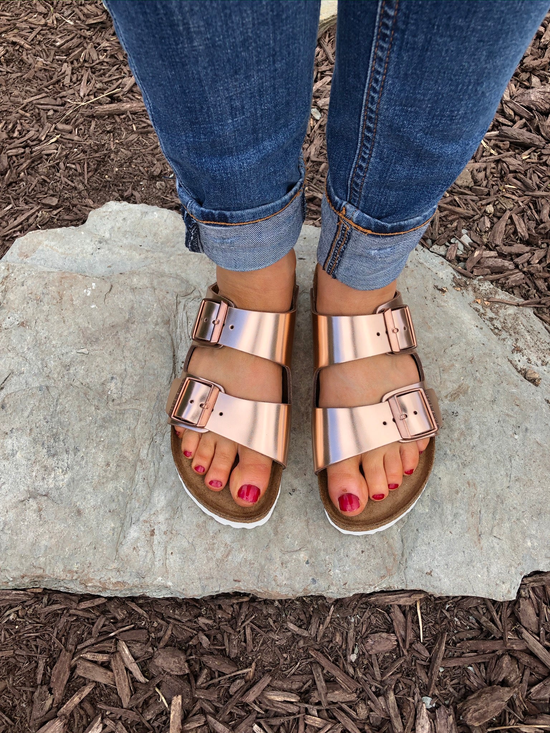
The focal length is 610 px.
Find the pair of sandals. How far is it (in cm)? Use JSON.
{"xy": [327, 423], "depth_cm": 53.5}
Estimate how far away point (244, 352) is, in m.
0.557
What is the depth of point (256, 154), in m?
0.401
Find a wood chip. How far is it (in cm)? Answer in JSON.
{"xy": [121, 679], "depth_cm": 54.0}
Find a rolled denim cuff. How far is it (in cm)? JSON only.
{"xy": [245, 229], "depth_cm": 46.2}
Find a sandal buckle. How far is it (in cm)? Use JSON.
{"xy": [413, 414], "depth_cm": 53.7}
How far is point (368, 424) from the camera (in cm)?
53.0
